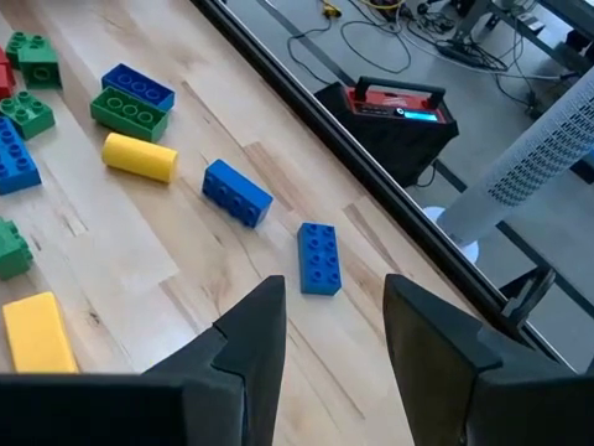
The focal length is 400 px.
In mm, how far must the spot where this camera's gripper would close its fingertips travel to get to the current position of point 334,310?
260

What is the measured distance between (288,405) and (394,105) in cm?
129.2

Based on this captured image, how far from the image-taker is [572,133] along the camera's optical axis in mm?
1135

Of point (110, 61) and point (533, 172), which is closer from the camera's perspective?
point (110, 61)

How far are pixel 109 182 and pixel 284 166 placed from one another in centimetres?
17.5

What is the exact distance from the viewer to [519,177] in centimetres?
127.9

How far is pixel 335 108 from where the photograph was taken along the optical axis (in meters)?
1.322

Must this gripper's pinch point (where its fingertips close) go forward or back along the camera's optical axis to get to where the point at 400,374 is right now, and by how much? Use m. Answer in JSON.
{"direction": "back", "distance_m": 0.017}

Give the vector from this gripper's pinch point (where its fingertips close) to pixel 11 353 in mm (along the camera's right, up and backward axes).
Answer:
(-183, -60, -132)

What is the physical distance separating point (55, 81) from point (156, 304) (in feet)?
0.843

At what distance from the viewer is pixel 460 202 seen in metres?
1.494

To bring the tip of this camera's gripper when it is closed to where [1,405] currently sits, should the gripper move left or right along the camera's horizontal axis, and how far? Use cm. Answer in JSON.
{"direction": "left", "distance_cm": 3.6}

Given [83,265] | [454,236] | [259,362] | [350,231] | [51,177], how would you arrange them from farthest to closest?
[454,236] → [350,231] → [51,177] → [83,265] → [259,362]

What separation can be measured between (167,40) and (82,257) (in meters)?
0.310

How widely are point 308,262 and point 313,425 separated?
5.18 inches

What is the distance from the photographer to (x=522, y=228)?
6.431 ft

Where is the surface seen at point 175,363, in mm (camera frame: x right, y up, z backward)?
(-19, -22, -62)

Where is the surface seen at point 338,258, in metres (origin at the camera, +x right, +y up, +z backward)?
(0.041, -0.035, -0.394)

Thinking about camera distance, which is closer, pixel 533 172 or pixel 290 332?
pixel 290 332

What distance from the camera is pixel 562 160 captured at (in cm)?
119.6

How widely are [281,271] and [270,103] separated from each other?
226 millimetres

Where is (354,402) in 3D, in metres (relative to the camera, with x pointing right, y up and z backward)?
(0.046, -0.144, -0.322)

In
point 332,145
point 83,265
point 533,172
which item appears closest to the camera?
point 83,265

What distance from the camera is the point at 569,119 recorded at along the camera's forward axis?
1127mm

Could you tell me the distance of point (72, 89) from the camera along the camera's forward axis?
1.334 feet

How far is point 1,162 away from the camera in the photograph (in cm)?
31.3

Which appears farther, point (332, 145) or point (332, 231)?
point (332, 145)
